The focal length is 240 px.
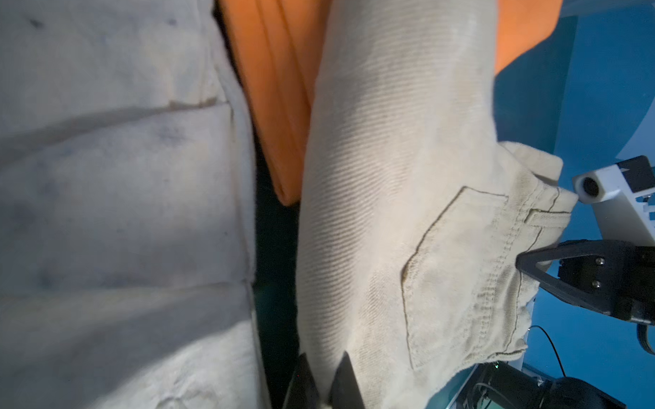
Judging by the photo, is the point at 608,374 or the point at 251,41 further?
the point at 608,374

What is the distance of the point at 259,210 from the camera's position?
0.106 meters

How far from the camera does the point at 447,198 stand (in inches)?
5.39

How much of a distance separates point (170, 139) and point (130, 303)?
5.3 centimetres

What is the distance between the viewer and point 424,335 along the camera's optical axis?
165 millimetres

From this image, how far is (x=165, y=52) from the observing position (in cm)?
7.1

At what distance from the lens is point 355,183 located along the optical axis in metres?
0.081

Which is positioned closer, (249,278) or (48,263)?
(48,263)

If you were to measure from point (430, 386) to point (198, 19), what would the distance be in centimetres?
26.8

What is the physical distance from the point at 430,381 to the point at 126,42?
10.29 inches

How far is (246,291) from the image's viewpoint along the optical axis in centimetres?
10.1

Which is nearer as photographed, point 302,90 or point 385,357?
point 302,90

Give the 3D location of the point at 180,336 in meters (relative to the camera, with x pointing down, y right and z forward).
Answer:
(0.045, -0.054, 0.088)

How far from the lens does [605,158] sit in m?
0.378

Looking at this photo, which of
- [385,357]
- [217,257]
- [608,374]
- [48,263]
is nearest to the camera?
[48,263]

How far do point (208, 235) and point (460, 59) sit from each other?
0.108 m

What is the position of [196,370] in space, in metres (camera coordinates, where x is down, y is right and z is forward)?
(0.060, -0.051, 0.093)

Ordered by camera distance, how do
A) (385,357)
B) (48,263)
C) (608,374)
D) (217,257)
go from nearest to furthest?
1. (48,263)
2. (217,257)
3. (385,357)
4. (608,374)

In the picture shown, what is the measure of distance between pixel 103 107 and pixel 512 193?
26.4 centimetres

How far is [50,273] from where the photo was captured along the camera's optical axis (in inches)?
2.62

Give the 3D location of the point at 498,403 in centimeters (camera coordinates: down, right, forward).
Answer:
(29.6, 27.2, 36.9)

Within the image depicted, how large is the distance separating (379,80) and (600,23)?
530mm

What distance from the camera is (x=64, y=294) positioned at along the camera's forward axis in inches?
2.76
